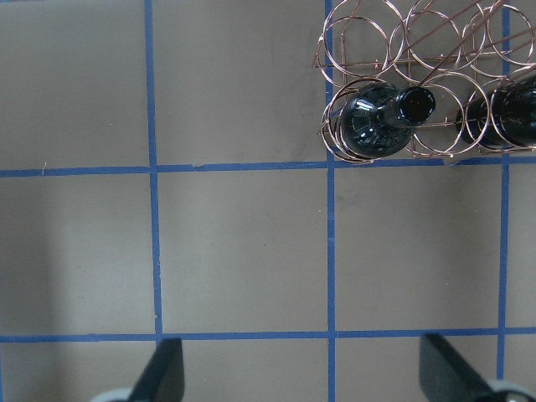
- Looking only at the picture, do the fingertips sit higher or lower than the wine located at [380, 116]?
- Lower.
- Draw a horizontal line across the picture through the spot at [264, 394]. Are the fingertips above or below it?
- Above.
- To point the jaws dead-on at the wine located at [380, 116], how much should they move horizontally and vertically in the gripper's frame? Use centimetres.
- Right by 8.3 centimeters; up by 11.5 centimeters.
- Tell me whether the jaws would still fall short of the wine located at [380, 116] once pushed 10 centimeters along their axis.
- Yes.
